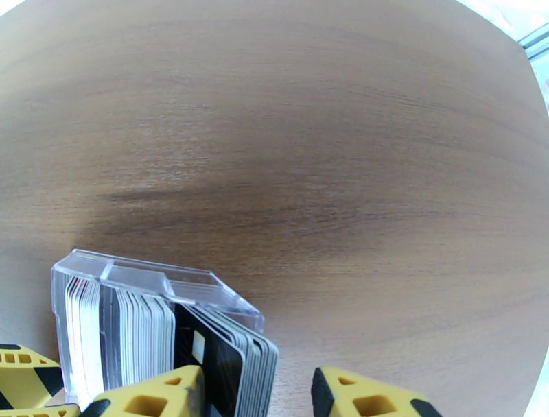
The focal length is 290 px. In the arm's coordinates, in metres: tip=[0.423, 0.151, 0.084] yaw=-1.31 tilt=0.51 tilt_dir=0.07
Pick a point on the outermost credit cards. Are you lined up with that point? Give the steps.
Outermost credit cards: at (226, 350)
Spot straight below the gripper: (276, 370)
Error right in the image: about -0.016 m
Error up in the image: about 0.009 m
Image right, in the arm's axes = (cos(yaw), sin(yaw)) = (cos(-1.31), sin(-1.31)) = (0.258, -0.966)
Image up, in the arm's axes = (-sin(yaw), cos(yaw)) = (0.966, 0.258)
Move = error right * image right + error up * image up = -0.016 * (0.258, -0.966) + 0.009 * (0.966, 0.258) = (0.005, 0.018) m
Goal = tip + move = (0.423, 0.151) + (0.005, 0.018) = (0.428, 0.169) m
Length of the move = sqrt(0.005^2 + 0.018^2) = 0.019 m
Lined up (within 0.02 m)? 0.019 < 0.02, so yes
